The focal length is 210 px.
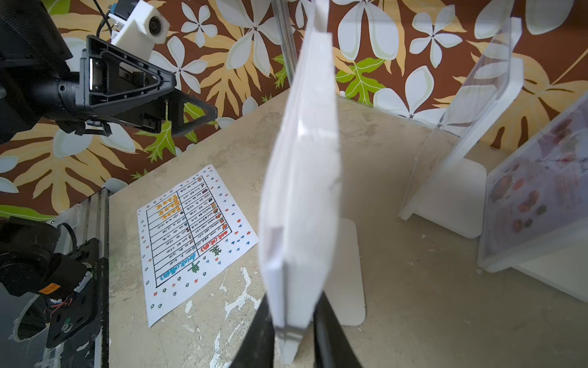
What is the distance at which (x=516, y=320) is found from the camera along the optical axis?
234 millimetres

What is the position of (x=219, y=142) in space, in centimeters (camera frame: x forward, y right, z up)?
(64.0, -22.8, 11.9)

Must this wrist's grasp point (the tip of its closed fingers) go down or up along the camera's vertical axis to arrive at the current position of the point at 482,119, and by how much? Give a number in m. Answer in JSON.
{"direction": "up", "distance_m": 0.105}

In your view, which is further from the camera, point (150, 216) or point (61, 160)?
point (61, 160)

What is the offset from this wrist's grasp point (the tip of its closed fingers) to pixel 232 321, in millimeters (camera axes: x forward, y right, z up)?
(208, -89, -138)

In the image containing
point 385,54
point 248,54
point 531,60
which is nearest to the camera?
point 531,60

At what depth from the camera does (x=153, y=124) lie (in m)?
0.31

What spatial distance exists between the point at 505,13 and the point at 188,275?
64.7 centimetres

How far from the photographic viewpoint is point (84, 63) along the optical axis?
193mm

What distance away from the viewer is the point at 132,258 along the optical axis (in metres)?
0.42

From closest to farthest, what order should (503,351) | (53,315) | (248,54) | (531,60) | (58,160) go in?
(503,351)
(531,60)
(53,315)
(58,160)
(248,54)

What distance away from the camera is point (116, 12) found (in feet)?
0.81

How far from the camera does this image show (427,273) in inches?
11.17

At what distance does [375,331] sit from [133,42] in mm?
449

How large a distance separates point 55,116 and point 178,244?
0.26 meters

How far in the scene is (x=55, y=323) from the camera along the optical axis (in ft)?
1.18

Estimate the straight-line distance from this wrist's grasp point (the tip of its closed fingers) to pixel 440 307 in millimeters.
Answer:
262

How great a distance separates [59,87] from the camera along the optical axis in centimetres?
23.9

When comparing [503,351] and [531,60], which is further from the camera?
[531,60]

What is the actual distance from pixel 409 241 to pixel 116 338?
1.585 ft

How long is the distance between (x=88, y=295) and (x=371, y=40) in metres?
0.78

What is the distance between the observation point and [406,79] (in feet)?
1.60

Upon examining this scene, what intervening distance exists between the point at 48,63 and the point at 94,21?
0.36m

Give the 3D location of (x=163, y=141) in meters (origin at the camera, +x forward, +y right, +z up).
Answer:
(0.662, -0.416, 0.125)

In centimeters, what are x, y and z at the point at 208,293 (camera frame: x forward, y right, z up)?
(33.9, -13.9, -16.9)

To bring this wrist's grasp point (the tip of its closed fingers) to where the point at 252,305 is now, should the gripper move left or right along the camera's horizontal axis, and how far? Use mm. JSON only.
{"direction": "left", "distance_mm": 61}

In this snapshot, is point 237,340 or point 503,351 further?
point 237,340
